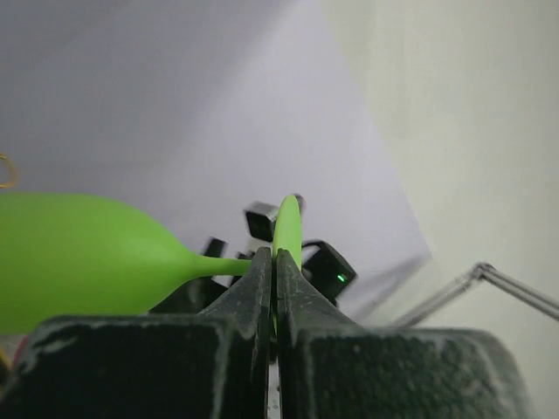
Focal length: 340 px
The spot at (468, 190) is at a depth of 103.2 centimeters.
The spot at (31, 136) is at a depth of 71.6 centimeters.
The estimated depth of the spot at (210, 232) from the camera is 84.1 centimeters.
